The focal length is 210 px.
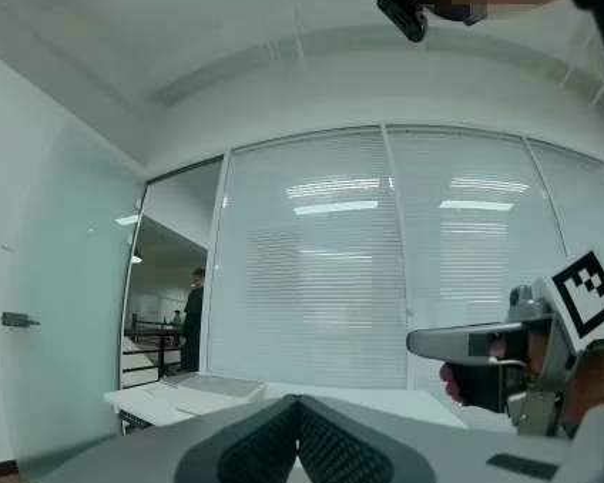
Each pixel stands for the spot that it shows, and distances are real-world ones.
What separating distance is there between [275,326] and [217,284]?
0.44 m

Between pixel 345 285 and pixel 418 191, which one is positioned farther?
pixel 418 191

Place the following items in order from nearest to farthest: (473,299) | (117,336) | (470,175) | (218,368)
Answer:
(473,299) < (218,368) < (470,175) < (117,336)

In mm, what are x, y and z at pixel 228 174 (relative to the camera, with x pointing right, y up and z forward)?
(-511, 488, 1493)

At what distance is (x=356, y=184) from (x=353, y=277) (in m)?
0.54

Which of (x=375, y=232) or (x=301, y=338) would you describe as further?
(x=375, y=232)

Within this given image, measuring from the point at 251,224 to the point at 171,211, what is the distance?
154.2 centimetres

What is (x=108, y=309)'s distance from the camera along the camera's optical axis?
121.5 cm

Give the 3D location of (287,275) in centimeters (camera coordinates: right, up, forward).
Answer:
(-7.8, -17.8, 111.6)

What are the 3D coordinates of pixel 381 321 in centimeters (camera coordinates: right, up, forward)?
(37.5, -36.2, 92.4)

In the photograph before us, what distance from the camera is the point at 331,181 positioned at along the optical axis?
4.186 feet

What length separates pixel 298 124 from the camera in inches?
58.83

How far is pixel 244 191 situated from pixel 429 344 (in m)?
1.40

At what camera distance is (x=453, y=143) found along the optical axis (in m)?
1.22

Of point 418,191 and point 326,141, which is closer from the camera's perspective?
point 418,191

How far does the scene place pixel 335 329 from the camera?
0.95 metres

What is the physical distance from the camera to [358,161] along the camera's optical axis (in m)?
1.29

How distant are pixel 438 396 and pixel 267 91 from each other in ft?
7.94

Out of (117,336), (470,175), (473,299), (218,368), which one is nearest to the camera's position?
(473,299)

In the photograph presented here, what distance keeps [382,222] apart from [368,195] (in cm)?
18.1

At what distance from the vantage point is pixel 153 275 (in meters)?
3.08

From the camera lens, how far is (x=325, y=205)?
1.22m

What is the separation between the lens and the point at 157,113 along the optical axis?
201.4cm
